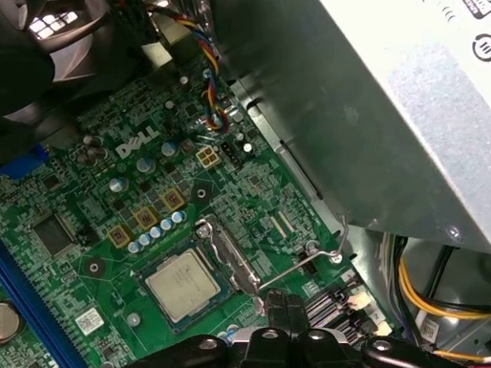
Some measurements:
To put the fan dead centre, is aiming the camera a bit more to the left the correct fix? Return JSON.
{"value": "yes"}
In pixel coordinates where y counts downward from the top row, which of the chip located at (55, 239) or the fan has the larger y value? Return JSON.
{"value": "the chip"}
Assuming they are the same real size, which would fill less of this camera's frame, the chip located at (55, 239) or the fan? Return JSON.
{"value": "the chip"}
